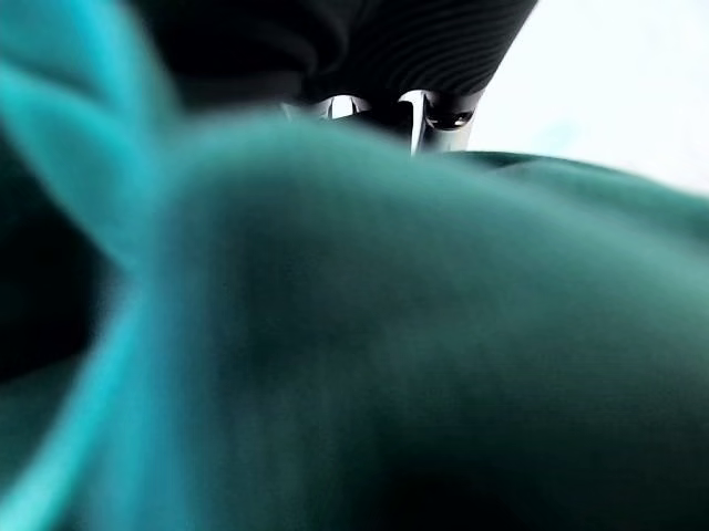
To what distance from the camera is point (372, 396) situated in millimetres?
61

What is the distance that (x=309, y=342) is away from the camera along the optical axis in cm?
6.4

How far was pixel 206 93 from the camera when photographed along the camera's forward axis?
90 mm

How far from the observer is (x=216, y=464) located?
0.185 feet

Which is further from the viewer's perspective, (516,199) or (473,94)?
(473,94)

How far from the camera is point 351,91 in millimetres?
91

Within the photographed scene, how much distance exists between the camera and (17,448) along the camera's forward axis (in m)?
0.06

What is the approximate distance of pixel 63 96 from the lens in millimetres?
75

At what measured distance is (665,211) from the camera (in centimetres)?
8.3

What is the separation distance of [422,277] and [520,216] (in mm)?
25

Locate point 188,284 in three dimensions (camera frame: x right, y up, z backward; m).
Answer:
(-0.028, 0.000, -0.066)

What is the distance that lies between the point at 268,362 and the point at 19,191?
0.06m

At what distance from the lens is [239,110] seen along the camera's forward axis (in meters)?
0.09

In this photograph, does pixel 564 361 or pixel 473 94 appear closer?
pixel 564 361

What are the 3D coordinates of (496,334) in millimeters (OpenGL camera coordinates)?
(29, -10, -64)

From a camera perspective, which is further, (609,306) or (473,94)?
(473,94)

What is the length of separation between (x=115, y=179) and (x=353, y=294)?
2.25 inches

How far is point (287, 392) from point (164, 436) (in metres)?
0.02

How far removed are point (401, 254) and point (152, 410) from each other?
2.07 inches

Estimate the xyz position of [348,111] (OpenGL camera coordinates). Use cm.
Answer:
(0.4, 5.9, -12.2)

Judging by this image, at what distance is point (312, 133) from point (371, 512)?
0.07 m
